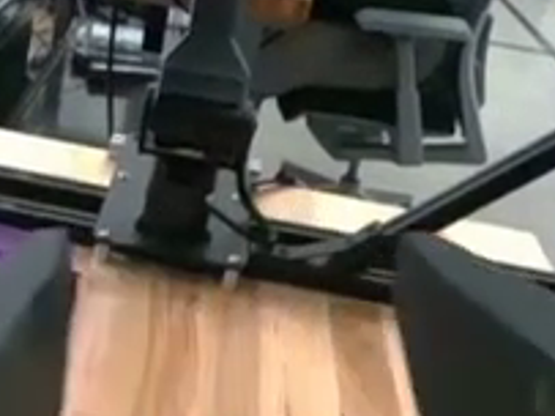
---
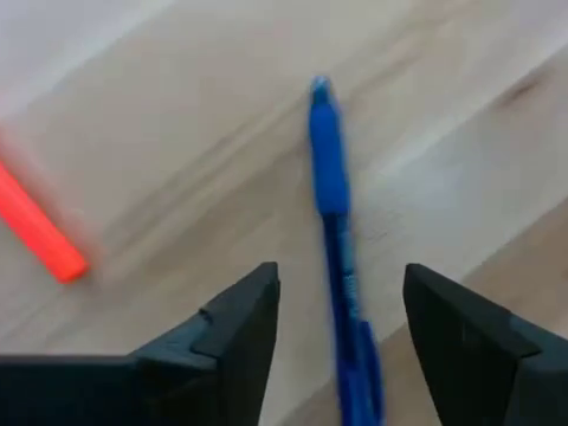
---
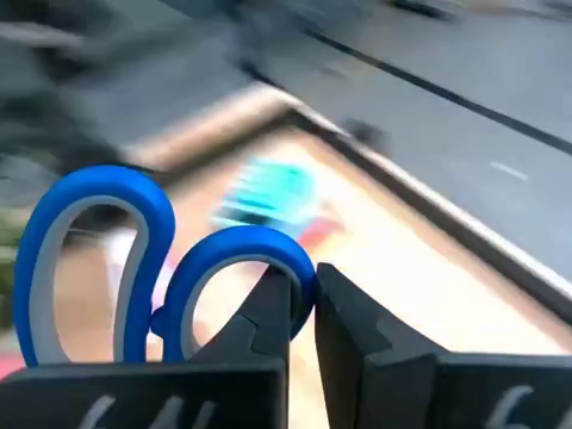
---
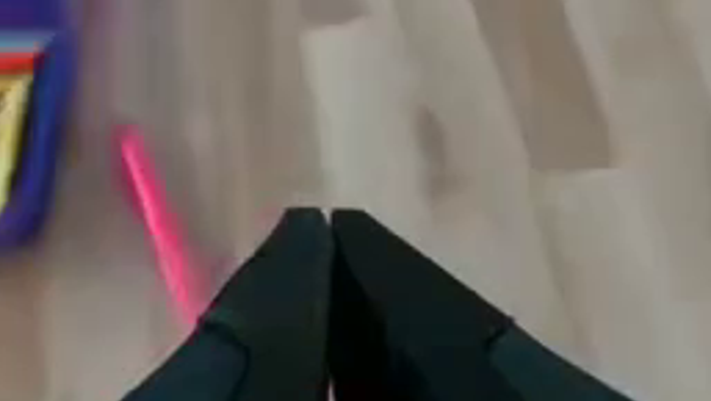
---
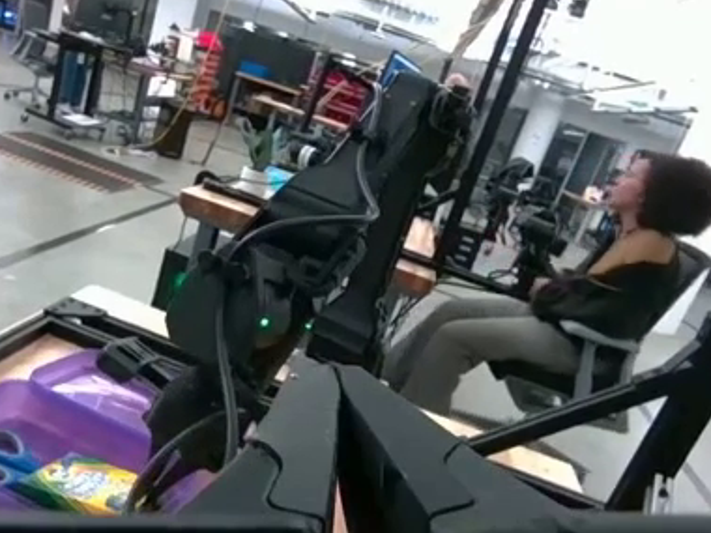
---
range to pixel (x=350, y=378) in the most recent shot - 96 mm.
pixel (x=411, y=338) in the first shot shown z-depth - 102 mm.
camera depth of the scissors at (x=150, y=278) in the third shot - 100 mm.
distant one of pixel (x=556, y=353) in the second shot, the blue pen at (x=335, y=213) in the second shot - The blue pen at (x=335, y=213) in the second shot.
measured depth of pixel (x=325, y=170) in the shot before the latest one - 419 mm.
